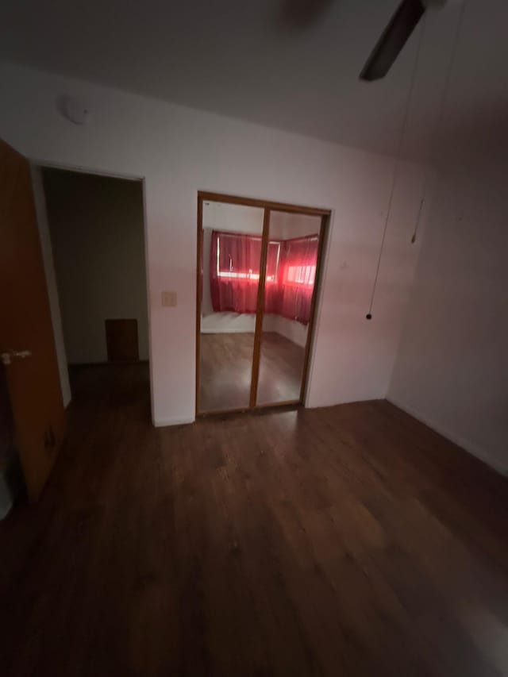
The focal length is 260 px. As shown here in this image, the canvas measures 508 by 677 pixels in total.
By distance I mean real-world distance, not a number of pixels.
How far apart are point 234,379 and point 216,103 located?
2571mm

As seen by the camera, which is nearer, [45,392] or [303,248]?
[45,392]

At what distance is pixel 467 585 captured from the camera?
1.31 meters

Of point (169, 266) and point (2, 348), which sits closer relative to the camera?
point (2, 348)

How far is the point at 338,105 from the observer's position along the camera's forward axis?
169 centimetres

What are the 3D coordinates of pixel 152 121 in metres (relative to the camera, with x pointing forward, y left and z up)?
(1.74, 0.69, 1.47)

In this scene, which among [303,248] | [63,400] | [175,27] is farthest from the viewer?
[303,248]

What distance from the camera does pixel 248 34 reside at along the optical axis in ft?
3.97

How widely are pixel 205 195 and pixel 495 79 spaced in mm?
1824

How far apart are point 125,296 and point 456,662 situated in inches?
155

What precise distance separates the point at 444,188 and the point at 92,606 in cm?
388

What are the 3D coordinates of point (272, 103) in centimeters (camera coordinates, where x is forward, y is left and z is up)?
(170, -12, 155)

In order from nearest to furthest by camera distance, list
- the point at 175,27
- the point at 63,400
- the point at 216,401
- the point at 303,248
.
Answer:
1. the point at 175,27
2. the point at 63,400
3. the point at 216,401
4. the point at 303,248

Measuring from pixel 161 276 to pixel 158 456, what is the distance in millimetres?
1395

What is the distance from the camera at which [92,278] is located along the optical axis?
321 centimetres

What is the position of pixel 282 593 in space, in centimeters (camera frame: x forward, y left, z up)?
(121, -14, -119)

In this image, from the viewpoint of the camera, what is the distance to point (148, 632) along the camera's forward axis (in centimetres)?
104

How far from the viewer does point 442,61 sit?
1318 mm

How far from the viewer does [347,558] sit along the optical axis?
1.39m

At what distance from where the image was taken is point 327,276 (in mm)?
2479

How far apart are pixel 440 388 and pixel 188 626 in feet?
8.82

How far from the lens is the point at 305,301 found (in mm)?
3467
